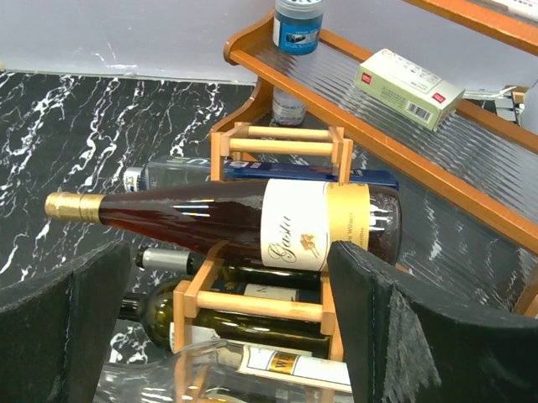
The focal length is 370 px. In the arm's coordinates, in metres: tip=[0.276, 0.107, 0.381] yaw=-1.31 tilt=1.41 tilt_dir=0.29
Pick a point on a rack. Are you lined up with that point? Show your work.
Rack: pixel (270, 306)
Going straight down, the gripper lands at: (261, 326)
Gap right in the picture ≈ 0.007 m
Gap up in the picture ≈ 0.012 m
Picture right, in the arm's axes = (cos(yaw), sin(yaw)) = (cos(-1.31), sin(-1.31)) = (0.258, -0.966)
Picture up, in the arm's axes = (-sin(yaw), cos(yaw)) = (0.966, 0.258)
Move = gap right × picture right + gap up × picture up = 0.007 × (0.258, -0.966) + 0.012 × (0.966, 0.258) = (0.013, -0.004) m
Target = tip + move = (0.276, 0.107) + (0.013, -0.004) = (0.289, 0.103) m
Length of the move = √(0.013² + (-0.004)²) = 0.014 m
Lined up (within 0.02 m)? 0.014 < 0.02, so yes
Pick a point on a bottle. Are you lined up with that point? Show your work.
Bottle: pixel (228, 217)
Going straight down, the gripper lands at: (261, 326)
Gap right in the picture ≈ -0.024 m
Gap up in the picture ≈ 0.082 m
Picture right, in the arm's axes = (cos(yaw), sin(yaw)) = (cos(-1.31), sin(-1.31)) = (0.258, -0.966)
Picture up, in the arm's axes = (-sin(yaw), cos(yaw)) = (0.966, 0.258)
Move = gap right × picture right + gap up × picture up = -0.024 × (0.258, -0.966) + 0.082 × (0.966, 0.258) = (0.073, 0.044) m
Target = tip + move = (0.276, 0.107) + (0.073, 0.044) = (0.349, 0.151) m
Length of the move = √(0.073² + 0.044²) = 0.085 m
Lined up (within 0.02 m)? 0.085 ≥ 0.02, so no
